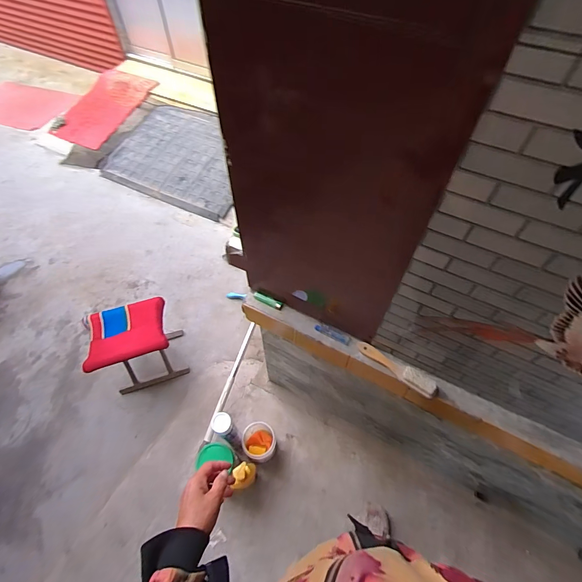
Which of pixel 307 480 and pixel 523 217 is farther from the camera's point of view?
pixel 307 480

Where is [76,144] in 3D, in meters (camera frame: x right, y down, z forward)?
(-1.504, -1.024, 2.297)

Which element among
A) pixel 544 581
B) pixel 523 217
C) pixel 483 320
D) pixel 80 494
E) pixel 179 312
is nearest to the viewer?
pixel 523 217

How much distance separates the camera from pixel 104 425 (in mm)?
1363

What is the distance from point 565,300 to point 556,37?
314 millimetres

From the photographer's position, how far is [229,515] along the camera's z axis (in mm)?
1171

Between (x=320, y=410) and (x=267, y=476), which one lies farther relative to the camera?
(x=320, y=410)

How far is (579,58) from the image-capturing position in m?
0.268

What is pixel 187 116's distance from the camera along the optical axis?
252.0cm

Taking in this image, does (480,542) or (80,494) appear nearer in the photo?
(480,542)

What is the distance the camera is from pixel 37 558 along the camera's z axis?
1182 millimetres

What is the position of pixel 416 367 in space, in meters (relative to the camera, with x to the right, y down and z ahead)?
(0.280, 0.171, 0.731)

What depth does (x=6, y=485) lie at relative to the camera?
1246 mm

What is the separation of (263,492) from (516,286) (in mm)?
1146

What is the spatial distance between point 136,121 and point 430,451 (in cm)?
271.7

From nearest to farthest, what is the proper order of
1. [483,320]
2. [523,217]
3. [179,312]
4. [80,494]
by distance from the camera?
[523,217]
[483,320]
[80,494]
[179,312]

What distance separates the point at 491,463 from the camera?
0.968 m

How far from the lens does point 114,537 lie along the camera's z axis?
45.78 inches

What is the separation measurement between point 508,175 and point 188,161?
218.3 cm

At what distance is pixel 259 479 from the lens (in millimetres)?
1233

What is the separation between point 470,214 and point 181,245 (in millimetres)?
1718

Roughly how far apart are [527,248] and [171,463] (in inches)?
55.23

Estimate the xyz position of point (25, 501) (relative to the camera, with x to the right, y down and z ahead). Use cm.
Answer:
(-95.9, 76.2, 118.5)
